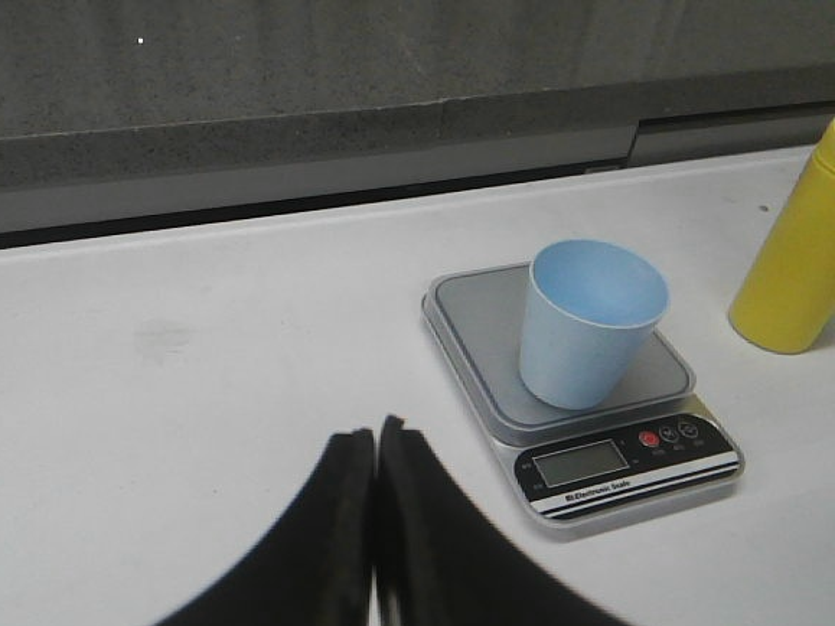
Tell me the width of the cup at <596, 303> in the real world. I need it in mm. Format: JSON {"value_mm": 68}
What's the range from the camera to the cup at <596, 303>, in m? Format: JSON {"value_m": 0.436}
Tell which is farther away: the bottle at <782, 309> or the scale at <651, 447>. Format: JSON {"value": "bottle"}
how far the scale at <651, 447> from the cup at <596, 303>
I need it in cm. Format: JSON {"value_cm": 9.4}
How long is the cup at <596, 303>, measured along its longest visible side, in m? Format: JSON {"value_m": 0.101}
